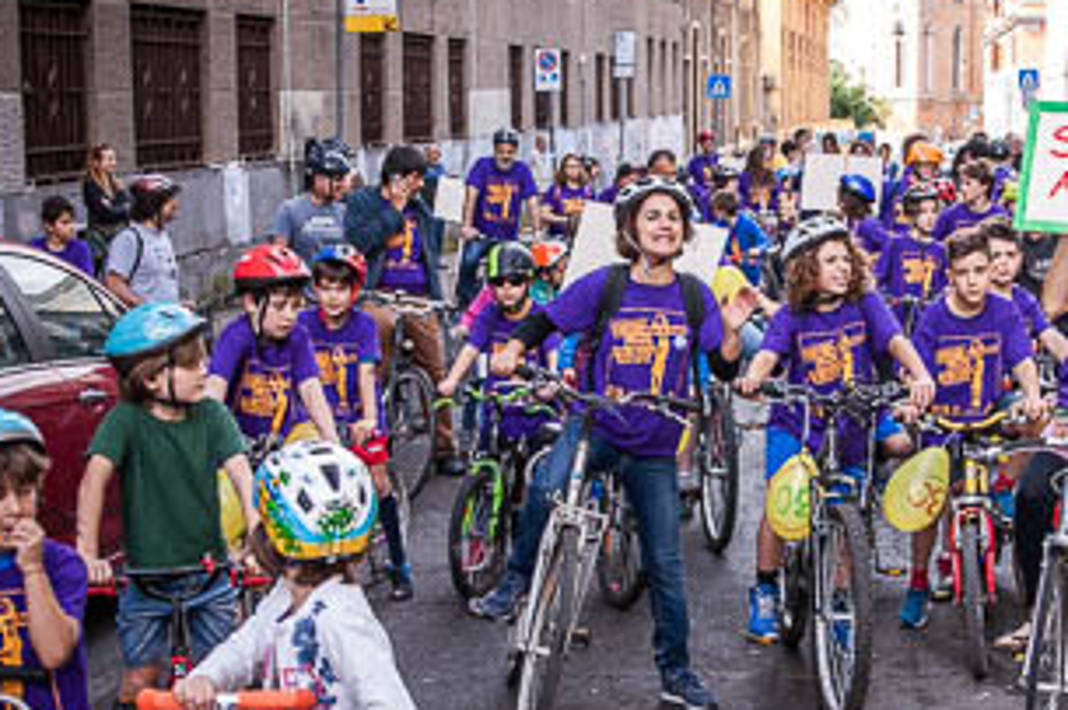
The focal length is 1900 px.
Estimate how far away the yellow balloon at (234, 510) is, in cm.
555.5
